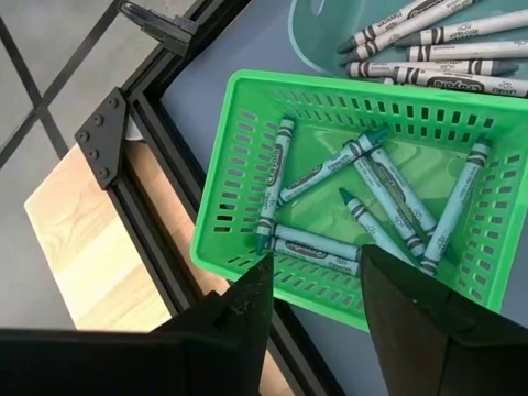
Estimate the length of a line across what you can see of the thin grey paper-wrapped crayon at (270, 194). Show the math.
Physical size ≈ 9.1 cm
Edges: (258, 253), (287, 118)
Apparent size = √((287 − 258)² + (253 − 118)²) = 138 px
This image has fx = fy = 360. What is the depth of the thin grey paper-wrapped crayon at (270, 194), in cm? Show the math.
Depth = focal length × physical size / apparent size = 360 × 9.1 / 138 = 23.7 cm
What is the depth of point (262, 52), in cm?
25.8
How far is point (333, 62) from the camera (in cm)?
22.6
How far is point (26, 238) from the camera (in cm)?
164.3
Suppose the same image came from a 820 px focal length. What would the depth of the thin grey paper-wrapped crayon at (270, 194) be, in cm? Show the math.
Depth = focal length × physical size / apparent size = 820 × 9.1 / 138 = 54.1 cm
